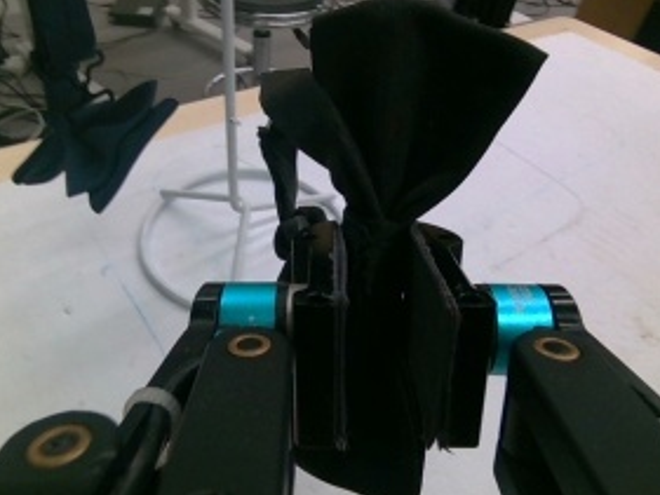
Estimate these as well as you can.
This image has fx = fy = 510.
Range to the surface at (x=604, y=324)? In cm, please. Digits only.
31.8

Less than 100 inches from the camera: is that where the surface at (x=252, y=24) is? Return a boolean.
true

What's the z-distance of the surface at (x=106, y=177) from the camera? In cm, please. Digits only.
18.9

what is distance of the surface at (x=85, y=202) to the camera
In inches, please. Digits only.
13.5

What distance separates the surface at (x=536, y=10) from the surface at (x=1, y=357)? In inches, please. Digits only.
118.8

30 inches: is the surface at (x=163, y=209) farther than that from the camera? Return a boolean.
false

